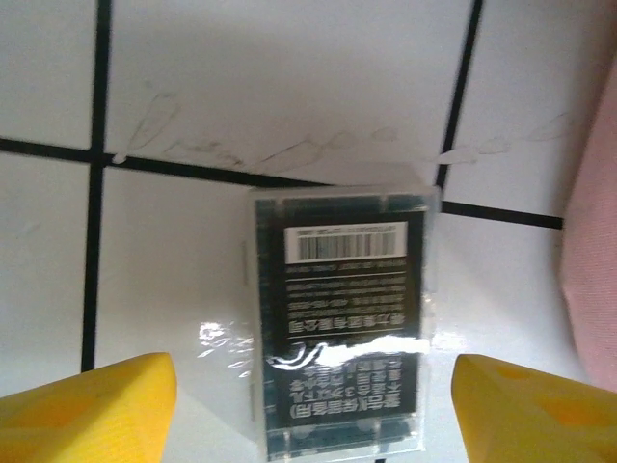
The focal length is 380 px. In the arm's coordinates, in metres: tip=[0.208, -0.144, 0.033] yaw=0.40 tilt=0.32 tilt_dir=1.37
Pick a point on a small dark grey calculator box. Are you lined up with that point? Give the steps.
Small dark grey calculator box: at (337, 289)
Where the gripper would land: (300, 338)
Error right in the image ~ 0.011 m
Error up in the image ~ 0.015 m
Image right, in the arm's axes = (cos(yaw), sin(yaw)) = (cos(0.40), sin(0.40)) = (0.921, 0.389)
Image up, in the arm's axes = (-sin(yaw), cos(yaw)) = (-0.389, 0.921)
Move = error right * image right + error up * image up = 0.011 * (0.921, 0.389) + 0.015 * (-0.389, 0.921) = (0.004, 0.018) m
Target = tip + move = (0.208, -0.144) + (0.004, 0.018) = (0.212, -0.126) m
Distance to move = sqrt(0.004**2 + 0.018**2) = 0.018 m
Lined up (within 0.02 m)? 0.018 < 0.02, so yes
